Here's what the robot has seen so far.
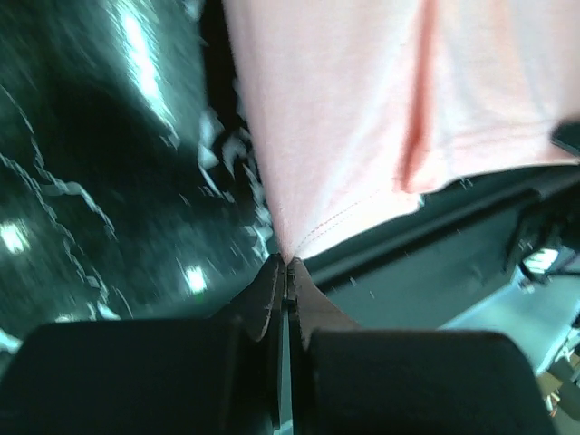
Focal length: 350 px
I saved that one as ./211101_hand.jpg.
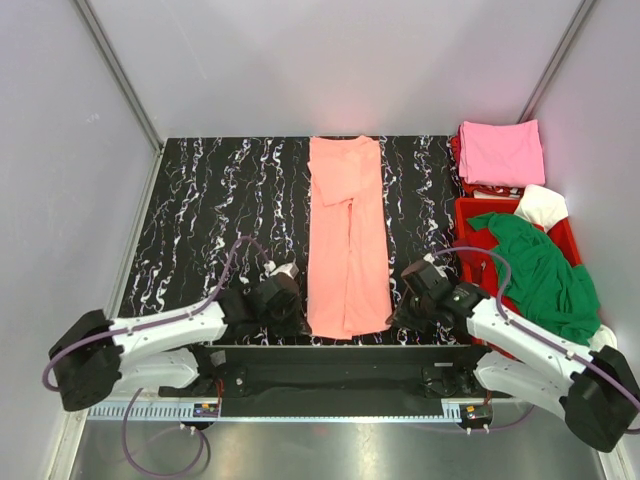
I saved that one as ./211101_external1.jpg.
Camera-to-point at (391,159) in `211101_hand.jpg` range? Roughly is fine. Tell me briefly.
Approximately 0.18m.
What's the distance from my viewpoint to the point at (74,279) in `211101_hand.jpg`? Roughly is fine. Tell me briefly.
Approximately 0.14m.
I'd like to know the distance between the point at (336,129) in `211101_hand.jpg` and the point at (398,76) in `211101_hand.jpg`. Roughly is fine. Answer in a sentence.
I'd say 0.04m.
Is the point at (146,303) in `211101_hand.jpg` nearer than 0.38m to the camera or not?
Yes
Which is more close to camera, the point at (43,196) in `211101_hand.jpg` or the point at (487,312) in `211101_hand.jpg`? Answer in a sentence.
It looks like the point at (43,196) in `211101_hand.jpg` is nearer.
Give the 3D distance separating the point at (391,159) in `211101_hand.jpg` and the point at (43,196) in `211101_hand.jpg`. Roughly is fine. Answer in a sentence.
My estimate is 0.15m.
